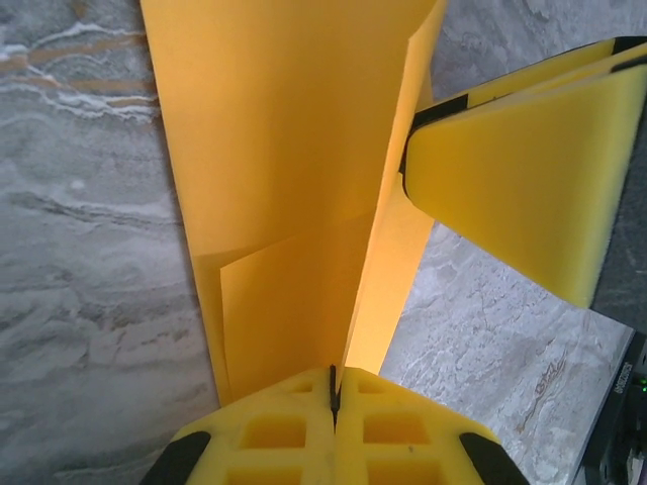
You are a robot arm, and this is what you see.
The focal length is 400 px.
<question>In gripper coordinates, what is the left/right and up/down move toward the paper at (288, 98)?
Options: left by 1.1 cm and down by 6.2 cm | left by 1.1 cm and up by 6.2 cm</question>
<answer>left by 1.1 cm and up by 6.2 cm</answer>
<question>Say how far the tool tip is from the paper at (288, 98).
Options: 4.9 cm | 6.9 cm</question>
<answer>6.9 cm</answer>
